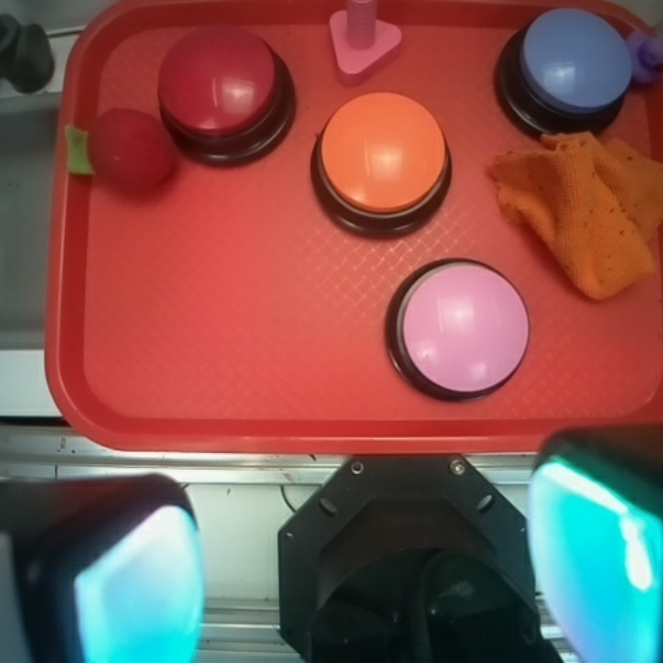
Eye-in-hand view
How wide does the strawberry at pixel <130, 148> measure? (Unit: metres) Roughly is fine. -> About 0.04 metres
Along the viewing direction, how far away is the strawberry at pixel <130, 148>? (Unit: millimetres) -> About 251 millimetres
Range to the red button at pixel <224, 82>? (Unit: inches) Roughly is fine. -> About 10 inches
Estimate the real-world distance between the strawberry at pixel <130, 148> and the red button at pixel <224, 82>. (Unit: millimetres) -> About 66 millimetres
